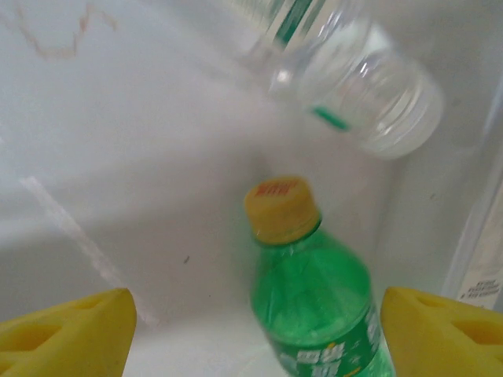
Please indicate whether the green bottle is to the right or left of the gripper jaws in the image.
right
The yellow cap at x=281, y=211 remains still. In the picture, must the green bottle travel down or up to get to it?
up
